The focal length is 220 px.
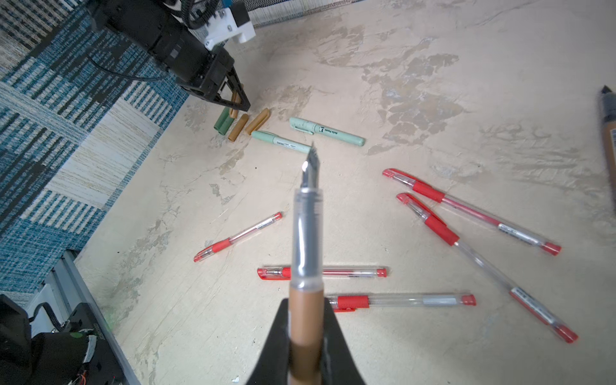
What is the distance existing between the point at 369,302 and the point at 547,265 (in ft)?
0.460

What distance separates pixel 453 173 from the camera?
22.7cm

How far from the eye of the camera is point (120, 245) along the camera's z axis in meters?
0.435

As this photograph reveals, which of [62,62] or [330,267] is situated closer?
[330,267]

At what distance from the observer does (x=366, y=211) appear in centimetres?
24.9

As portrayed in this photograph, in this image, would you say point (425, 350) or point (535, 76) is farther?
point (535, 76)

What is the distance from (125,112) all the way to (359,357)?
28.24 inches

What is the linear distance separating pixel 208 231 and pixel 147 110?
0.469 meters

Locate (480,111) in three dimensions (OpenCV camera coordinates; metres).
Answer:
(0.198, -0.082, 0.243)

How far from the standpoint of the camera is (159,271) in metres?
0.353

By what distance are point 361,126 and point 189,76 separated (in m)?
0.255

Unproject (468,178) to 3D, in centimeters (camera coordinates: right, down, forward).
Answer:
(16.5, -1.0, 21.9)

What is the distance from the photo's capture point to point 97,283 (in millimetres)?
413

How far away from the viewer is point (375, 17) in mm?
403

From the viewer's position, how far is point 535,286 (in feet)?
0.546

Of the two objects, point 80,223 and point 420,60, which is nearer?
point 420,60

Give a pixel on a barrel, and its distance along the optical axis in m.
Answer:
(306, 233), 0.070 m

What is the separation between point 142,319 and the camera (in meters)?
0.324
